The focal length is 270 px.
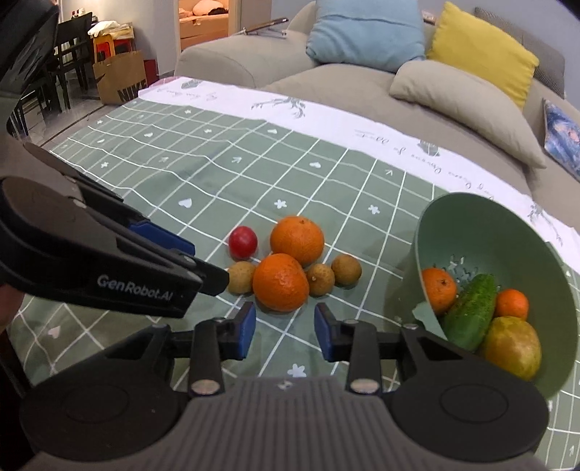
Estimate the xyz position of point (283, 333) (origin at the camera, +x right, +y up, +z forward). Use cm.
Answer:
(-0.3, -6.9, 20.3)

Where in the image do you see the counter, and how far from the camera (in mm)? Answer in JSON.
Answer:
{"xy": [218, 174], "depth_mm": 323}

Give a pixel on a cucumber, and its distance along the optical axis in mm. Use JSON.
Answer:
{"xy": [471, 314], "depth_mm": 155}

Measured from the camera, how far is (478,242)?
233 mm

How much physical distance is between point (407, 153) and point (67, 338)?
1.691 feet

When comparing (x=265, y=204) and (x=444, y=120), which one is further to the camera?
(x=444, y=120)

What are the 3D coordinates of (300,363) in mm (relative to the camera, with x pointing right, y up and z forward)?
(10, -89, 189)

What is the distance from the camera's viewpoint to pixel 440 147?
0.441m

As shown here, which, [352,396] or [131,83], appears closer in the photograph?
[352,396]

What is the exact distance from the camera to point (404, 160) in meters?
0.388

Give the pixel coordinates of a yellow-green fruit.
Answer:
[513, 347]

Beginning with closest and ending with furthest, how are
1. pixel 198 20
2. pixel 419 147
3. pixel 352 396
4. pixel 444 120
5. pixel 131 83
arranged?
pixel 352 396, pixel 419 147, pixel 444 120, pixel 131 83, pixel 198 20

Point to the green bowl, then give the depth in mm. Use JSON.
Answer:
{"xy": [482, 232], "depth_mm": 227}

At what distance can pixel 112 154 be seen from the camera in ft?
1.154

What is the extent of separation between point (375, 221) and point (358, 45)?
0.820m

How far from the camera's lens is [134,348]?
0.071 metres

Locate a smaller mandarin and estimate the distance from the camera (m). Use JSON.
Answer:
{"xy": [512, 303], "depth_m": 0.184}

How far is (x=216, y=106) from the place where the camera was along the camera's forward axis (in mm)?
470

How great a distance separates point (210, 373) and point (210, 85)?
0.673 metres

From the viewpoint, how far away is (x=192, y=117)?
435mm

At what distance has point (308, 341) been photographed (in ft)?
0.658

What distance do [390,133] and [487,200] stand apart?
289mm
